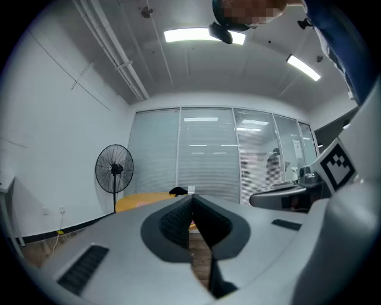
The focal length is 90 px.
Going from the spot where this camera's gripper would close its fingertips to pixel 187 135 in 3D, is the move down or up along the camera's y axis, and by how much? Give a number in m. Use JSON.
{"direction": "up", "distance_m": 0.357}

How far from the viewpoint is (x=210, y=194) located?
1.246 meters

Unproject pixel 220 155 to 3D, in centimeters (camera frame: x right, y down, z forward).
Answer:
(45.9, 2.8, 135.5)

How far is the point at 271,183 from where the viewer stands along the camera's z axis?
1.184 m

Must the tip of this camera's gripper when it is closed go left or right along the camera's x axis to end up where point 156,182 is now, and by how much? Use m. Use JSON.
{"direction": "left", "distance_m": 0.533}

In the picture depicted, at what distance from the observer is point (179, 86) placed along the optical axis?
1.659m

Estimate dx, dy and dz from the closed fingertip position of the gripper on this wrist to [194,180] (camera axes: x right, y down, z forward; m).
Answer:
(0.060, 0.356, 1.193)

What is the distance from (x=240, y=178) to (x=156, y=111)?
6.191 feet

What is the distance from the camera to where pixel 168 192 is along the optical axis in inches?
50.80

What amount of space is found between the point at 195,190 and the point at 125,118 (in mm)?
1920

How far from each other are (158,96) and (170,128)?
851 millimetres

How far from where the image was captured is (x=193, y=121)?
4.905 ft

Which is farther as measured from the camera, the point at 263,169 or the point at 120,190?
the point at 263,169

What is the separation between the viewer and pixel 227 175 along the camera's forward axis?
1.285m

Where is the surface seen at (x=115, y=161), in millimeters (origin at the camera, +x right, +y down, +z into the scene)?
(-1089, 113, 1079)

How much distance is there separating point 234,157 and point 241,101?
3.902ft

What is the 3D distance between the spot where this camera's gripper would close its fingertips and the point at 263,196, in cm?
13.7

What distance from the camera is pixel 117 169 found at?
1.088 meters

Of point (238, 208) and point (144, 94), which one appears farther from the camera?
point (144, 94)

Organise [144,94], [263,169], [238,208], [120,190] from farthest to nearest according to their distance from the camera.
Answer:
[144,94] → [263,169] → [120,190] → [238,208]

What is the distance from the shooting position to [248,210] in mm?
62

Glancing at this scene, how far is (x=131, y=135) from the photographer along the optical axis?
151.3 centimetres

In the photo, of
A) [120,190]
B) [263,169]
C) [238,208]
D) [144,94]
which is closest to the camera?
[238,208]

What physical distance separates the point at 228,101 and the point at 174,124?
1.133m

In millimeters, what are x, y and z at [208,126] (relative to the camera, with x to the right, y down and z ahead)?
(308, -452, 1460)

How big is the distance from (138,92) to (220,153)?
76.21 inches

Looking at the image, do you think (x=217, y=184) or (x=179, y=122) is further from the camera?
(x=179, y=122)
